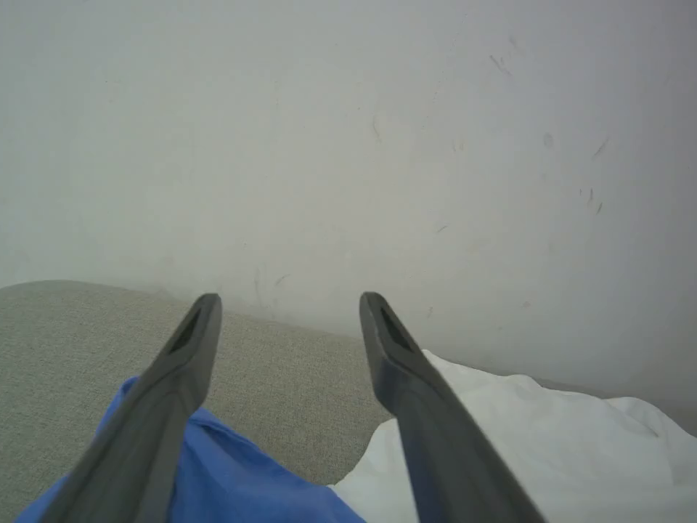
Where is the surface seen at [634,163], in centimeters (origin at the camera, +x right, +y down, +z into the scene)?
(33.8, -11.6, 45.6)

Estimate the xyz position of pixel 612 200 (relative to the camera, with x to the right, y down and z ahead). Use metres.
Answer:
(0.324, -0.076, 0.476)

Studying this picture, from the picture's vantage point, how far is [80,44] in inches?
15.67

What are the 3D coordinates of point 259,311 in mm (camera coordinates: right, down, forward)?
(-145, 82, 565)

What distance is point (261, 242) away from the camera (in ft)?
1.680

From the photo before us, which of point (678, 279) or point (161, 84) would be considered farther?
point (678, 279)

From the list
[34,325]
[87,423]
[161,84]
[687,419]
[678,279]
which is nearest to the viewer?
[87,423]

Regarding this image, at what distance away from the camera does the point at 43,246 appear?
525mm

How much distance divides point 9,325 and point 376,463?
1.204 feet

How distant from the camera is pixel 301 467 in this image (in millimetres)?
249

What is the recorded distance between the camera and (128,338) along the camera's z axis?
1.083 ft

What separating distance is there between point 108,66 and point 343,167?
12.89 inches

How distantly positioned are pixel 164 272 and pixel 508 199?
1.662 feet

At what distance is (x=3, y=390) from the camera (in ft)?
0.790

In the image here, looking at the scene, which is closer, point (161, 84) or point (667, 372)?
point (161, 84)

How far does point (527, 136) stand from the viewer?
44.5 cm

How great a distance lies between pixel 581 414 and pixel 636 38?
1.315 feet

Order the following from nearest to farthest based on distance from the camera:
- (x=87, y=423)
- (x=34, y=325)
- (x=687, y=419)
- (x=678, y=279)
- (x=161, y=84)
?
(x=87, y=423), (x=34, y=325), (x=161, y=84), (x=678, y=279), (x=687, y=419)

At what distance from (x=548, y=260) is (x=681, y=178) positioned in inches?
6.87

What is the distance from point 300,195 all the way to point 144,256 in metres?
0.272

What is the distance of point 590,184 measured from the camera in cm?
46.9

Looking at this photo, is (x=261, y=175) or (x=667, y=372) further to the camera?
(x=667, y=372)

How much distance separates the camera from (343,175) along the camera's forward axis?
0.467 meters
